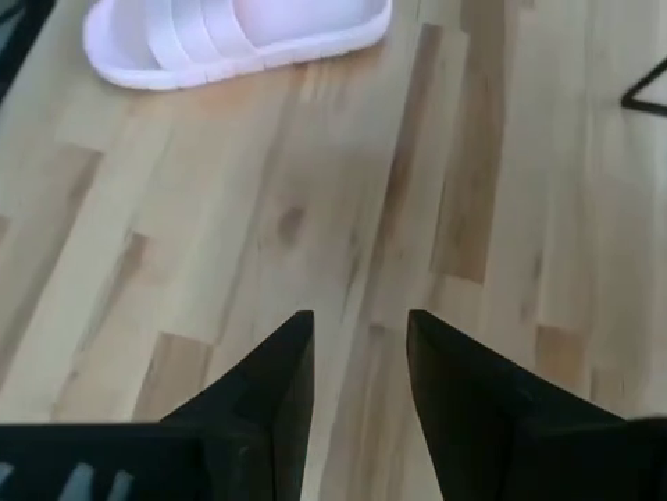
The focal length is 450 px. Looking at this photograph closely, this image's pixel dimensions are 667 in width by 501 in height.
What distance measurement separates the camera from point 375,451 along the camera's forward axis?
302 mm

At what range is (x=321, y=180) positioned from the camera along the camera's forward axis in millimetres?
358

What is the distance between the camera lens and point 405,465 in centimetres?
30.1

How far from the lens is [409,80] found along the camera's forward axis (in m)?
0.39

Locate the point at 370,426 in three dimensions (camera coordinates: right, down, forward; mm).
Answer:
(25, 120, 306)

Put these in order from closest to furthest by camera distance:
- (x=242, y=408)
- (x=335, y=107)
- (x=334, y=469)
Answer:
(x=242, y=408)
(x=334, y=469)
(x=335, y=107)

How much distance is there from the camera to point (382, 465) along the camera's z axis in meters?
0.30

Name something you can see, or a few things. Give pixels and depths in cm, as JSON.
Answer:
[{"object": "loose pink slide", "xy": [235, 32], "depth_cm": 33.3}]

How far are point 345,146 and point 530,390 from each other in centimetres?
32.0

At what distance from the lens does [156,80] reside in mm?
353

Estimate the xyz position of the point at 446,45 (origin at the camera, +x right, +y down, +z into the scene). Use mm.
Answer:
(103, -186, 409)

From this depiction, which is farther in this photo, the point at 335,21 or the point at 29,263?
the point at 335,21

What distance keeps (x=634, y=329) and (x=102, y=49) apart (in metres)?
0.47

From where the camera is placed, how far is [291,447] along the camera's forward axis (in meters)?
0.07

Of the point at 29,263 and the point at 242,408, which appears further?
the point at 29,263

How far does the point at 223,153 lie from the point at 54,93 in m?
0.15

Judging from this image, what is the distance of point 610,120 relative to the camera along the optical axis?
40.0 centimetres

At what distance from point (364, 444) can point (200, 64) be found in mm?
306
